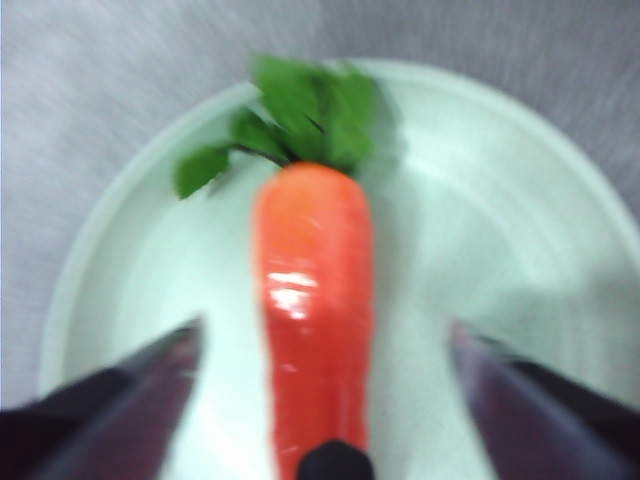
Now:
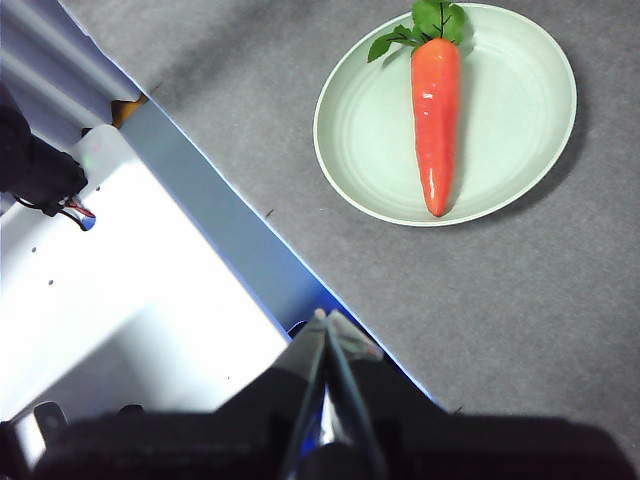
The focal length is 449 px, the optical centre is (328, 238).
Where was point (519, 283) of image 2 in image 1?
out of view
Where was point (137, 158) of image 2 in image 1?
out of view
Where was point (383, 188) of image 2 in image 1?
out of view
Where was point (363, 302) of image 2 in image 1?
out of view
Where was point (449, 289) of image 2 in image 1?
out of view
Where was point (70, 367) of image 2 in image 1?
out of view
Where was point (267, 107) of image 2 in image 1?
out of view
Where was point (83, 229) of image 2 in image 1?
out of view
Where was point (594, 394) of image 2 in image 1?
out of view
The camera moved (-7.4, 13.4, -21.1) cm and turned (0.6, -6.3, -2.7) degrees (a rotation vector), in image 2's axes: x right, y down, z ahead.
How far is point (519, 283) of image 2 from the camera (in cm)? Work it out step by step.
Same point in image 1: out of view, so can't triangulate
Depth ≈ 31.3 cm
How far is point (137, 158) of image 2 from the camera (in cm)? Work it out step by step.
Same point in image 1: out of view, so can't triangulate
Depth ≈ 46.9 cm
